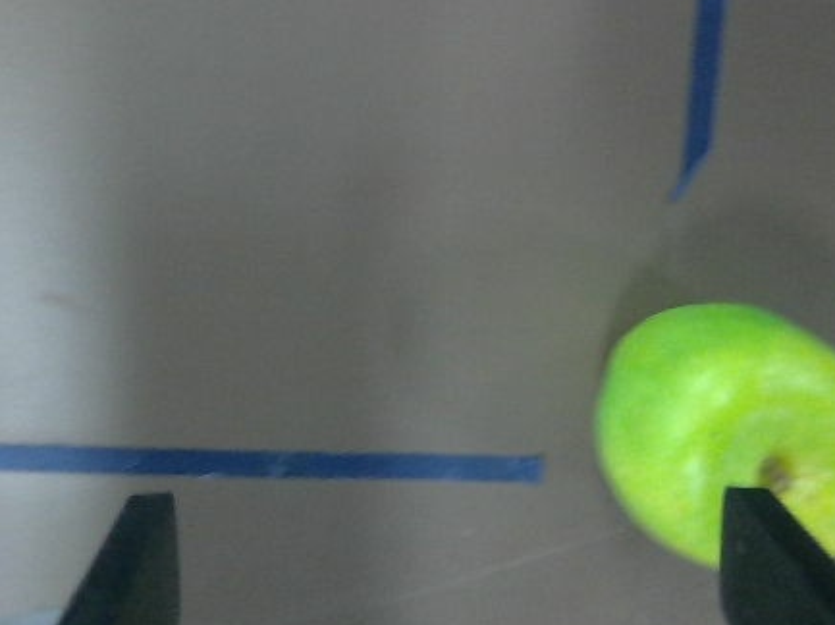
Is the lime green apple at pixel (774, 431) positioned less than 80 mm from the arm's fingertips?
no
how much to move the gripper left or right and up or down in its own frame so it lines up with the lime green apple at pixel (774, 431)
right 117 mm, down 36 mm
